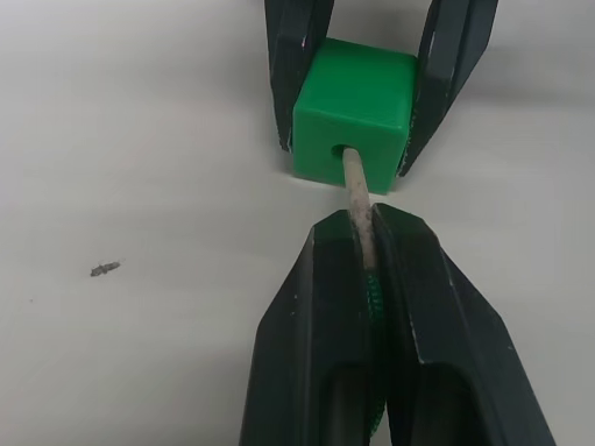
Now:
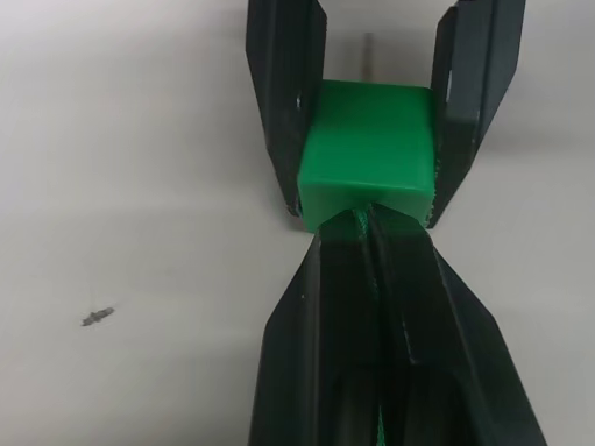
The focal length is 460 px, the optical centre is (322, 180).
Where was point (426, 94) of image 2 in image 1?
[413, 60]
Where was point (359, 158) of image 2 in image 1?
[346, 104]
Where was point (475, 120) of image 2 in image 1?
[450, 77]
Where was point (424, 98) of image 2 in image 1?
[411, 63]
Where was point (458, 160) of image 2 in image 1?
[434, 112]
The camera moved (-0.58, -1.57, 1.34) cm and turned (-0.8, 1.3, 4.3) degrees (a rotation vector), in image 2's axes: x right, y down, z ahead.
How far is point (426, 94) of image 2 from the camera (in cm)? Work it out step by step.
Same point in image 1: (413, 60)
Lens distortion: small
Without the rotation = (413, 60) rotated by (0.8, -1.3, -4.3) degrees = (393, 48)
Parallax in y = 48 − 94 = -46 px
Pixels from centre = 48 − 180 = -132 px
Depth = (focal length × move down − pixels from centre × move ahead) / parallax = (460 × (-1.57) − (-132) × 1.34) / (-46) = (-722.2 − (-176.88)) / (-46) = -545.32 / (-46) = 11.9 cm
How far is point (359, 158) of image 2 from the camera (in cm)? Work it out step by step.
Same point in image 1: (346, 104)
Lens distortion: small
Without the rotation = (346, 104) rotated by (0.8, -1.3, -4.3) degrees = (330, 96)
Parallax in y = 96 − 158 = -62 px
Pixels from centre = 96 − 180 = -84 px
Depth = (focal length × move down − pixels from centre × move ahead) / parallax = (460 × (-1.57) − (-84) × 1.34) / (-62) = (-722.2 − (-112.56)) / (-62) = -609.64 / (-62) = 9.8 cm
